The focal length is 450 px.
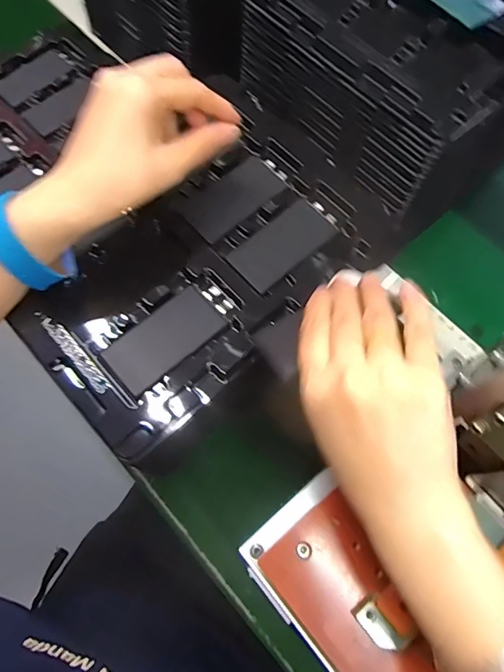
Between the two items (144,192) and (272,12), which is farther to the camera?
(272,12)

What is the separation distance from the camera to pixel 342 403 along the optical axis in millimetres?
220

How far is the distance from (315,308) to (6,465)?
0.696 metres

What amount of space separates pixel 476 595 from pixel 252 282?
0.232m

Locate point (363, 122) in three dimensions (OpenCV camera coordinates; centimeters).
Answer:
(9.0, -17.2, 36.6)

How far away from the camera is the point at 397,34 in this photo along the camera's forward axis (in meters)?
0.370

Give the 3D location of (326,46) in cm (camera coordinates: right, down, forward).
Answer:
(5.9, -22.9, 35.8)

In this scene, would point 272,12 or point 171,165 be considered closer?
point 171,165

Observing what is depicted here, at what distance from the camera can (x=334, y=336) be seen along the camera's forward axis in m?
0.245

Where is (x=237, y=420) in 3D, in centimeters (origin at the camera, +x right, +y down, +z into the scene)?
(-1.3, 7.8, 42.0)

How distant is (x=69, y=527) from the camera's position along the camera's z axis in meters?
0.802

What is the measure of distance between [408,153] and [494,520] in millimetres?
273

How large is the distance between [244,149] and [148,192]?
0.122 m

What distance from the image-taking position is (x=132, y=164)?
0.280 metres

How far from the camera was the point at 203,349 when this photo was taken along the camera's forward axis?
0.321 meters

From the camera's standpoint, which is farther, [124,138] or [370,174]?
[370,174]

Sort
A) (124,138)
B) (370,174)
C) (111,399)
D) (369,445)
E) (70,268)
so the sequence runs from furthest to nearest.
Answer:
(370,174), (70,268), (111,399), (124,138), (369,445)

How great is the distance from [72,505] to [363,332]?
746 mm

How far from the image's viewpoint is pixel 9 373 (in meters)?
0.715

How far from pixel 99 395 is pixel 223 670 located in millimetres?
356

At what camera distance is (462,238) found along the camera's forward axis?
51.0 centimetres

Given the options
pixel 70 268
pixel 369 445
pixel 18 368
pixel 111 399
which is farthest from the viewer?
pixel 18 368

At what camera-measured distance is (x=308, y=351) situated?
9.63 inches
